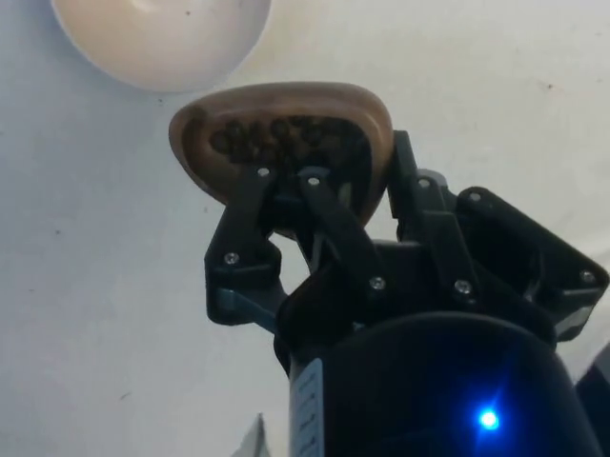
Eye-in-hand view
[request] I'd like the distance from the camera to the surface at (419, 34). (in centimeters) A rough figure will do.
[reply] roughly 42 cm
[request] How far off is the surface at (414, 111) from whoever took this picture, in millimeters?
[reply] roughly 457 mm
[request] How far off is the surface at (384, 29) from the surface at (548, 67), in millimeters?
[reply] roughly 141 mm
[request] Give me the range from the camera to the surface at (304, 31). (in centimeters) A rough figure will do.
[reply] roughly 40 cm
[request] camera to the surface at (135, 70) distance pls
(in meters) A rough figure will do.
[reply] roughly 0.36 m
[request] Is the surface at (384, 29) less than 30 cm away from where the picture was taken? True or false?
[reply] false
